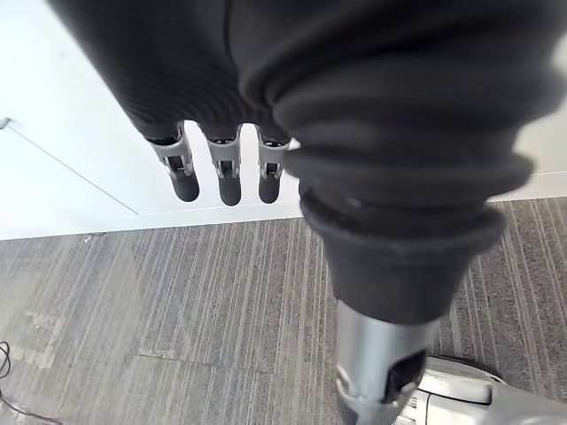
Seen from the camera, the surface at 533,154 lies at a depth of 45.5 cm.
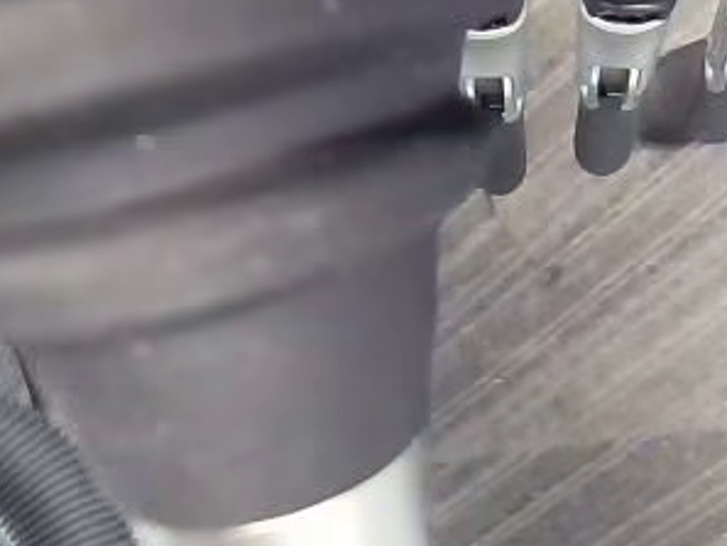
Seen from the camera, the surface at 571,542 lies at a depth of 60.8 cm.
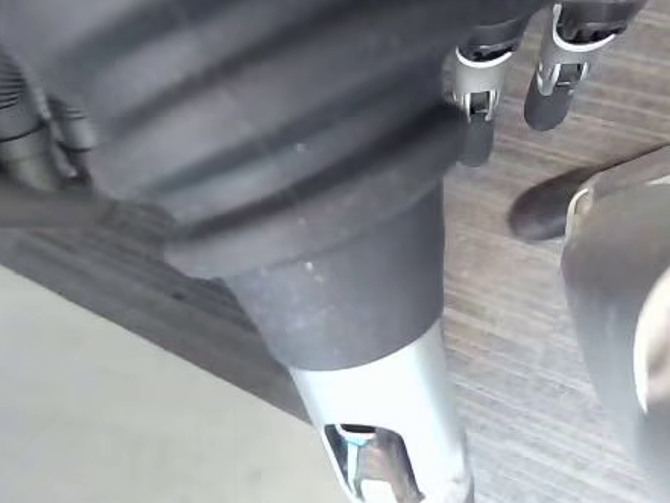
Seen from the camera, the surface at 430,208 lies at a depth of 8.0 cm.
